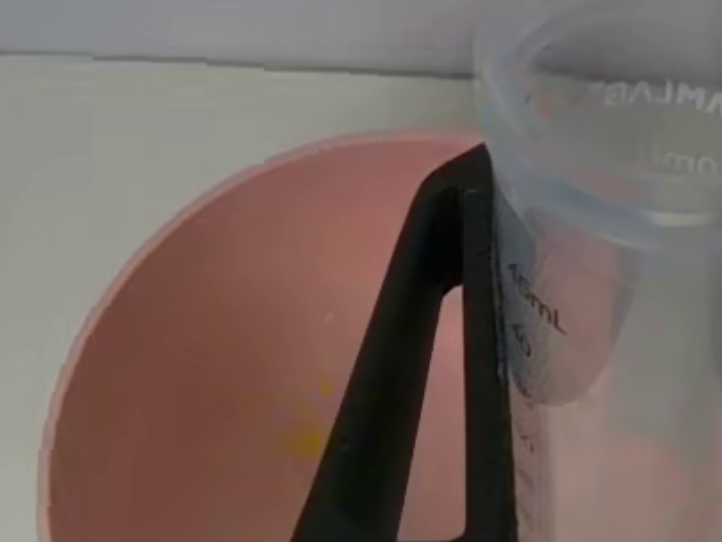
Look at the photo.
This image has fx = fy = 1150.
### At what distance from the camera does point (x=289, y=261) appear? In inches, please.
Seen from the camera, point (x=289, y=261) lies at a depth of 11.6 inches.

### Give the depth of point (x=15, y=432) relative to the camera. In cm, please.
Looking through the camera, point (x=15, y=432) is about 33.6 centimetres away.

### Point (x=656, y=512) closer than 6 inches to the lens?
yes

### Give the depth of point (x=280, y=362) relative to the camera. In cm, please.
Seen from the camera, point (x=280, y=362) lies at a depth of 30.6 centimetres.

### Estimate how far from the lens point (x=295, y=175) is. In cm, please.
The depth of point (x=295, y=175) is 27.7 centimetres.

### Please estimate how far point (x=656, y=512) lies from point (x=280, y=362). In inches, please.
The vector from point (x=656, y=512) to point (x=280, y=362) has a length of 7.5 inches.

